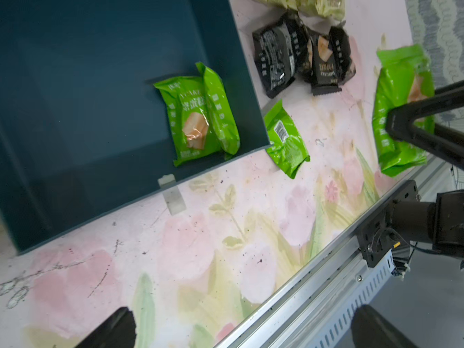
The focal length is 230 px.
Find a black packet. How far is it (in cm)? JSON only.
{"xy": [280, 40], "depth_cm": 25.3}
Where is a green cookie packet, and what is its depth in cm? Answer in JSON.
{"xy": [288, 153], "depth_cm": 27.4}
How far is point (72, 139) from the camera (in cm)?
18.2
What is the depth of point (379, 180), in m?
0.405
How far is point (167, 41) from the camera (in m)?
0.220
